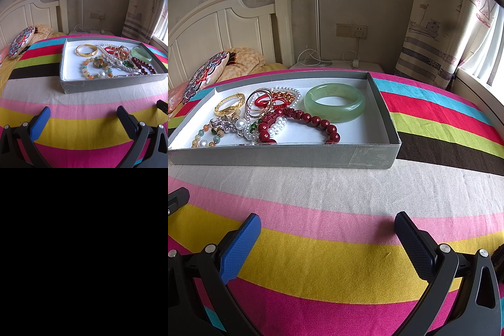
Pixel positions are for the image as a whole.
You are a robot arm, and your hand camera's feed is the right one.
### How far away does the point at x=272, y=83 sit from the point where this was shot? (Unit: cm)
about 22.9 centimeters

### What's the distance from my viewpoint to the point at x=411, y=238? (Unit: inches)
about 3.3 inches

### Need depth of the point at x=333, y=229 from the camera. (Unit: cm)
about 10.9 centimeters

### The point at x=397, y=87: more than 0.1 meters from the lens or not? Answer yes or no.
yes

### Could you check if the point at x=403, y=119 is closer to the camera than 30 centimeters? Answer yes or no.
yes

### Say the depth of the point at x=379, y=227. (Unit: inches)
about 4.3 inches

